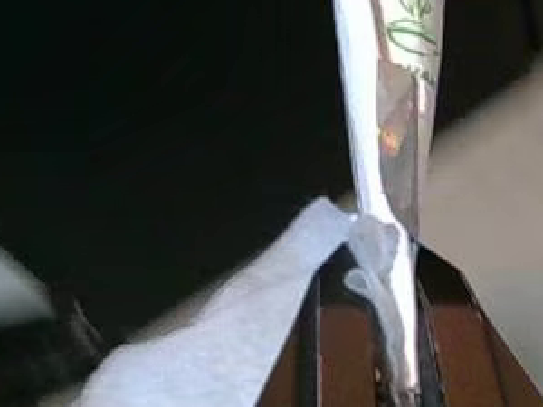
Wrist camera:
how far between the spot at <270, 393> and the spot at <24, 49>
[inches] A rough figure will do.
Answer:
31 in
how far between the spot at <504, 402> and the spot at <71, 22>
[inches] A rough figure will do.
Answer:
31 in
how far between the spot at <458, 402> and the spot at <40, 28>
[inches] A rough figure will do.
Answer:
32 in
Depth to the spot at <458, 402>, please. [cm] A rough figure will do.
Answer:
7 cm
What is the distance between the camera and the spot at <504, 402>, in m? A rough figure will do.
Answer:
0.07 m
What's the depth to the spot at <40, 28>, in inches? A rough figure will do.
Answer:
31 in
